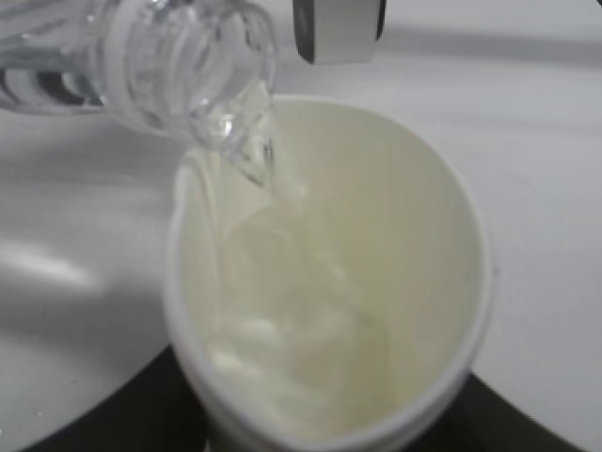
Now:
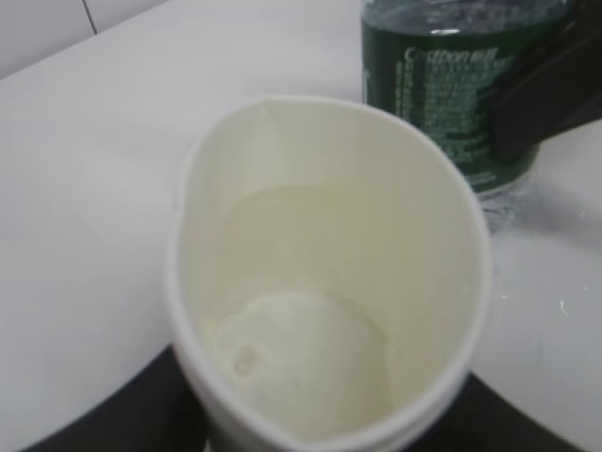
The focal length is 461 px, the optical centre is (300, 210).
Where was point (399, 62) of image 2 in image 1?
moved
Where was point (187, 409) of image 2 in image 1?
on the gripper
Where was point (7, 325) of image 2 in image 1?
out of view
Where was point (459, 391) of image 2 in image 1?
on the gripper
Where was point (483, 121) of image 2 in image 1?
moved
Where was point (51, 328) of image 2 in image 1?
out of view
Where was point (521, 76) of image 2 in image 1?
moved
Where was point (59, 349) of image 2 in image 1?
out of view
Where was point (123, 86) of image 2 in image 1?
out of view
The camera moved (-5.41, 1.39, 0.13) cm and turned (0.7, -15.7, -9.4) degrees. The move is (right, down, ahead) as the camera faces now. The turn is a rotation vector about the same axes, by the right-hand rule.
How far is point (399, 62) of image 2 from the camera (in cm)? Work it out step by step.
Match in image 1: it moved, so can't triangulate
Depth by eye ≈ 10.8 cm
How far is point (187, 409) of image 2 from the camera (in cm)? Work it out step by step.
Match in image 1: it moves with the camera, so can't triangulate
Depth by eye ≈ 8.6 cm
